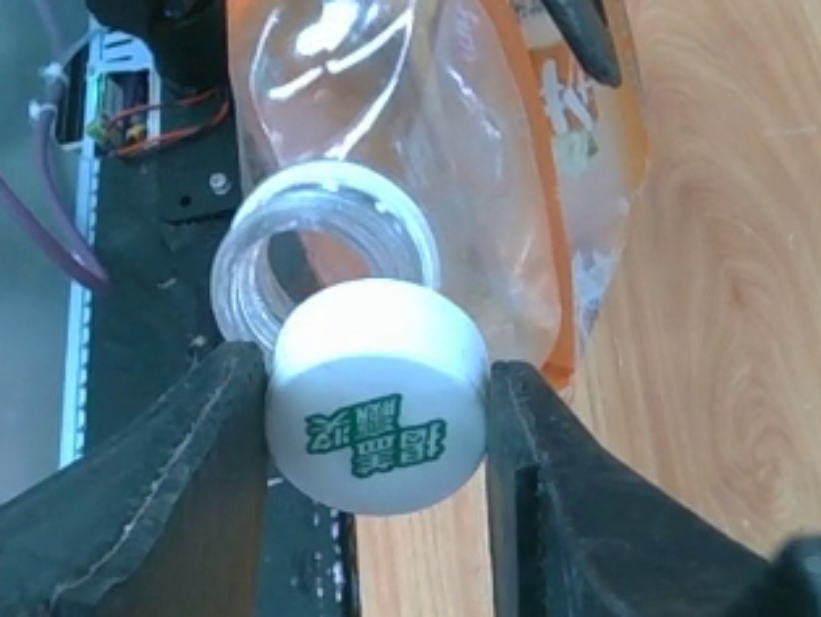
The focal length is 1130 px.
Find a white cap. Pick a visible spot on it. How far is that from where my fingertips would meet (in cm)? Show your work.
Where the fingertips would meet: pixel (376, 377), depth ≈ 14.9 cm
White cap: pixel (373, 416), depth ≈ 13.8 cm
Forward = object depth - fingertip depth = 13.8 - 14.9 = -1.1 cm
Right of the fingertips ≈ 0.0 cm
Down from the fingertips ≈ 0.4 cm
Straight-line distance = sqrt(forward^2 + right^2 + down^2) = sqrt((-1.1)^2 + 0.0^2 + 0.4^2) = 1.2 cm
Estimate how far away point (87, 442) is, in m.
0.510
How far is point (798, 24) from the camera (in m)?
0.528
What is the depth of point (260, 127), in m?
0.182
